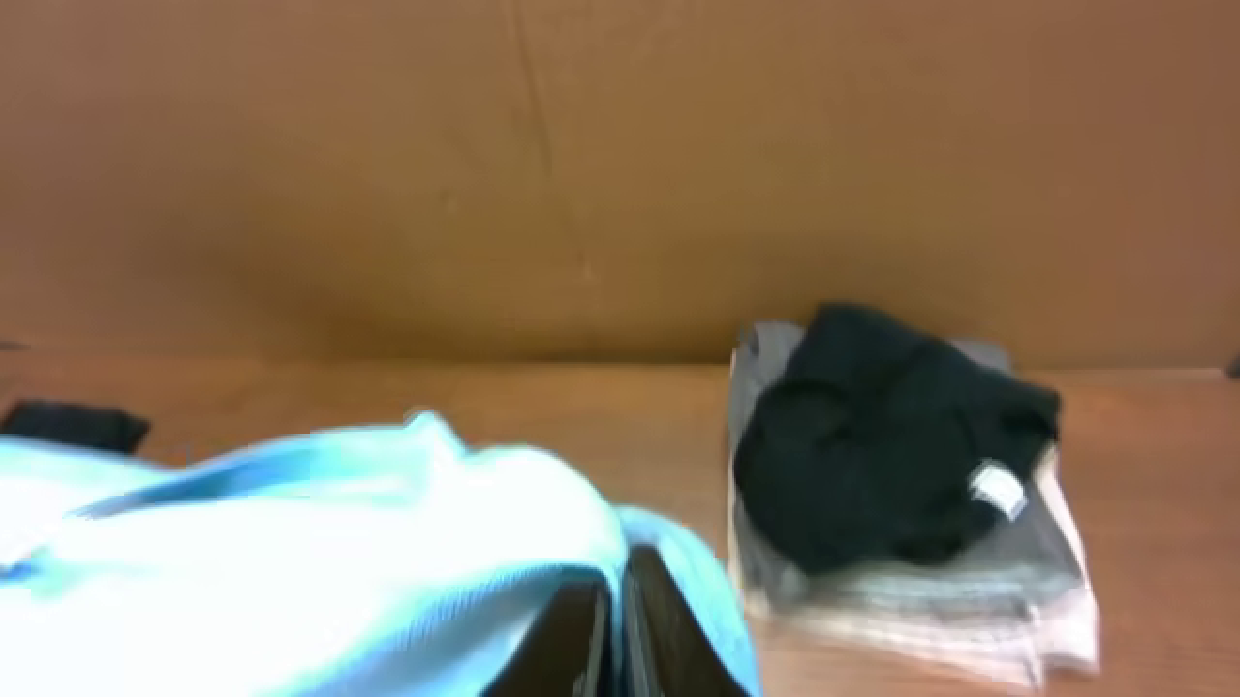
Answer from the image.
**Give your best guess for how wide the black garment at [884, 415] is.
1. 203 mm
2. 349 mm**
1. 203 mm

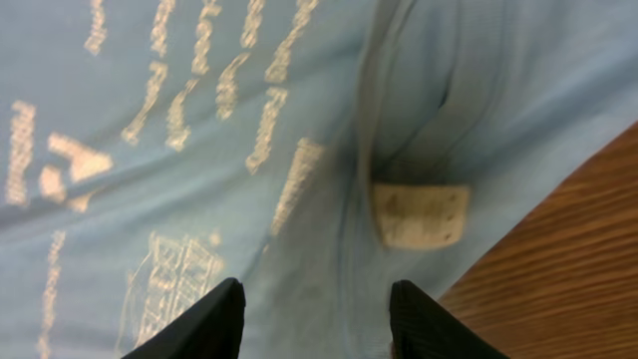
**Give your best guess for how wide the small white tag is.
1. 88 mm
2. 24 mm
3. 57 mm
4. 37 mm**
4. 37 mm

